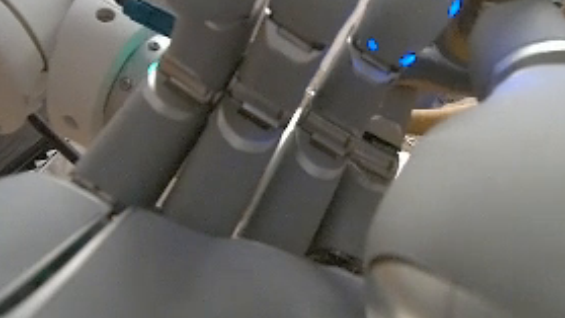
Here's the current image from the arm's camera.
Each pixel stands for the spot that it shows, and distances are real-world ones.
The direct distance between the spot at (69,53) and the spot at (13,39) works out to 2 centimeters.
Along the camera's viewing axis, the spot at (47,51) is 22 centimeters out.
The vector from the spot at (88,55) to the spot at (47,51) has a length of 2 centimeters.
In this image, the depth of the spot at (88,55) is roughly 21 centimeters.
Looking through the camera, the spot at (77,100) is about 22 centimeters away.
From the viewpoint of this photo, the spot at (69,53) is 21 centimeters away.
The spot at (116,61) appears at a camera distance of 21 centimeters.
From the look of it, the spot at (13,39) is 21 centimeters from the camera.
